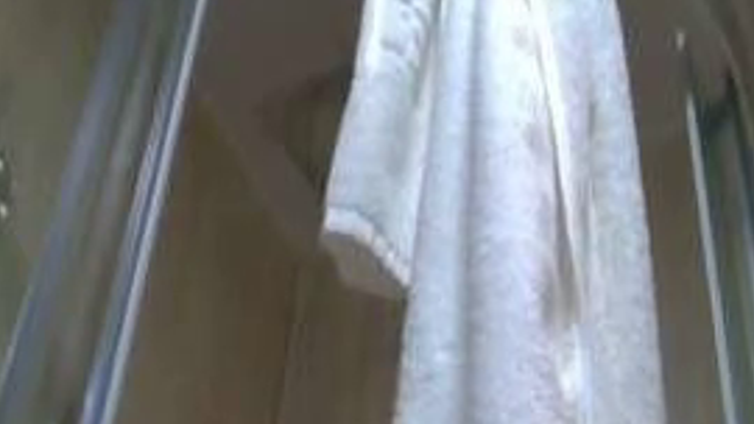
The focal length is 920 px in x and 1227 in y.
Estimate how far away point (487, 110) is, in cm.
53.4
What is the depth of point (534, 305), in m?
0.443
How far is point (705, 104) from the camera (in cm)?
100.9
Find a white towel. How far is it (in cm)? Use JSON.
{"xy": [487, 193], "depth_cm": 49.6}
